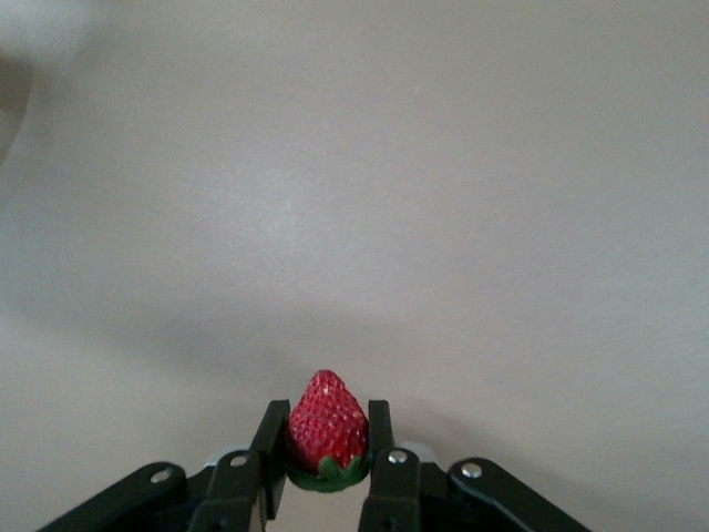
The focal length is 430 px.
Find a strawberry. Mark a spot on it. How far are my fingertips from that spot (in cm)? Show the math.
Where the fingertips would meet: pixel (329, 423), depth ≈ 16.4 cm
Strawberry: pixel (328, 427), depth ≈ 13.4 cm
Forward = object depth − fingertip depth = 13.4 − 16.4 = -3.0 cm
Right of the fingertips ≈ 0.2 cm
Down from the fingertips ≈ -1.0 cm
Straight-line distance = √(forward² + right² + down²) = √((-3.0)² + 0.2² + (-1.0)²) = 3.2 cm
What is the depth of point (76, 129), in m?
0.293
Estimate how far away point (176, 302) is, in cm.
25.4
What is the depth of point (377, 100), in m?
0.239
